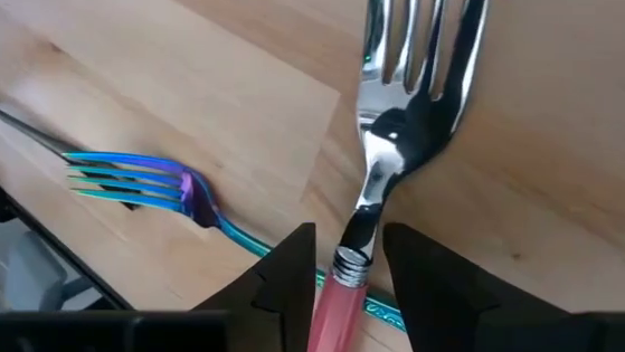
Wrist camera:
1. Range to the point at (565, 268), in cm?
~8.2 centimeters
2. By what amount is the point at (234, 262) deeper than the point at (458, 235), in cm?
~5.2 centimeters
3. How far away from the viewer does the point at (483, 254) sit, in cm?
~9.1 centimeters
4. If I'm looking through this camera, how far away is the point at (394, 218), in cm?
~10.2 centimeters
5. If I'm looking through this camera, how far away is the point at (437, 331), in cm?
~7.4 centimeters
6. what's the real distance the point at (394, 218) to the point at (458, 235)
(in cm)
~1.8 centimeters
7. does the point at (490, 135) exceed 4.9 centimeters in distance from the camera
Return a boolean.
true
